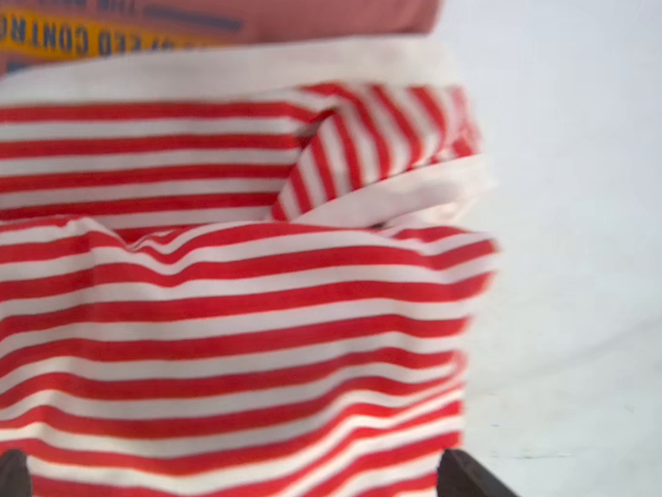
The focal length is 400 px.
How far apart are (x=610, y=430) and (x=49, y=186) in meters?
0.262

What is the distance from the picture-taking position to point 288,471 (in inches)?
4.80

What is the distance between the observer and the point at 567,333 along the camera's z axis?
22.3 centimetres

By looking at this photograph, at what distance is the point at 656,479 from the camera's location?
23.5 cm

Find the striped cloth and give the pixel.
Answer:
(108,326)

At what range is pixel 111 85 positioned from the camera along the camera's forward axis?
0.109 m

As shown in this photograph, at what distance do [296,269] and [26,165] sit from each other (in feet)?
0.274

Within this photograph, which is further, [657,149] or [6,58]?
[657,149]

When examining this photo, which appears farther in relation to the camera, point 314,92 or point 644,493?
point 644,493

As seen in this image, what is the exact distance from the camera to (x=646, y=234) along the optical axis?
23.3cm

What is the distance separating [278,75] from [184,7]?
0.033 meters

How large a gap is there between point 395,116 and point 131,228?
0.291 ft

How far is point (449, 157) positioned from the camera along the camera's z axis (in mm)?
147

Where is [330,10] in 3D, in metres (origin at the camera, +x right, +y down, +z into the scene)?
(-0.001, -0.065, 0.121)

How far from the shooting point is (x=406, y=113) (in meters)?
0.135

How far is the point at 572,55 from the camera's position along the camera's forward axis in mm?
222

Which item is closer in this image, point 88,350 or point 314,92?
point 88,350

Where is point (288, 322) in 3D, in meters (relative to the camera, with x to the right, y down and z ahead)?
(-0.013, 0.020, 0.118)
